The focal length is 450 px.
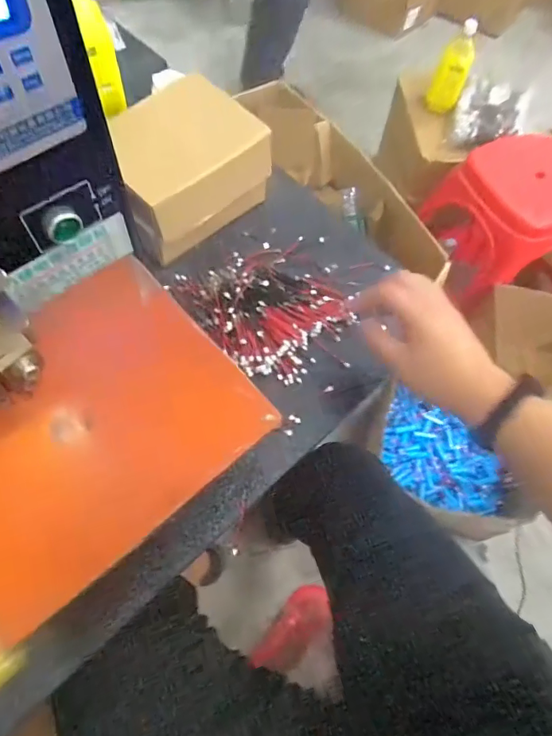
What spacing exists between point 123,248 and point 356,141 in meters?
2.025

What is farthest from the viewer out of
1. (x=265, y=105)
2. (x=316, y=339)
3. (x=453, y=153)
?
(x=453, y=153)

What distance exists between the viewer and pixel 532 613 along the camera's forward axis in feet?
3.471

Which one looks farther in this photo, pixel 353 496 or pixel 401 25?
pixel 401 25

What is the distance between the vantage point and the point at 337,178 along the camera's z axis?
1.093 metres

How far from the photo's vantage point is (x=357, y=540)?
598mm

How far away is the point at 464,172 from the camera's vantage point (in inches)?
40.79

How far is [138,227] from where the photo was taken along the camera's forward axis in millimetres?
469

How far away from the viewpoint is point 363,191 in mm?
1057

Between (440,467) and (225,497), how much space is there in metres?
0.665

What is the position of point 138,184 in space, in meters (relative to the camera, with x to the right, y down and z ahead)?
(-0.134, -0.180, 0.441)

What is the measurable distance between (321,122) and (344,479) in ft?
2.693

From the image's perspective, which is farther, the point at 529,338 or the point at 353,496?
the point at 529,338

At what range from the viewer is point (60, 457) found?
0.320 m

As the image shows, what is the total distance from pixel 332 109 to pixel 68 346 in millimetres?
2218

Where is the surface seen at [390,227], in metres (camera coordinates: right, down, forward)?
(0.259, -0.316, 1.018)

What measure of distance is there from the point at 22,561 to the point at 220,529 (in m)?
0.168

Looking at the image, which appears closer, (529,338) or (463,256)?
(529,338)

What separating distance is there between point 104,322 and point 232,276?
0.625 feet

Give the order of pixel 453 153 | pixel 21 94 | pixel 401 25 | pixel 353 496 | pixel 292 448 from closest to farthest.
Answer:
pixel 21 94
pixel 292 448
pixel 353 496
pixel 453 153
pixel 401 25

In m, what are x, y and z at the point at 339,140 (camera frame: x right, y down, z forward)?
(0.147, -0.530, 1.052)

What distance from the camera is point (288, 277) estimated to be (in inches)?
20.65

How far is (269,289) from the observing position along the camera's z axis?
511mm
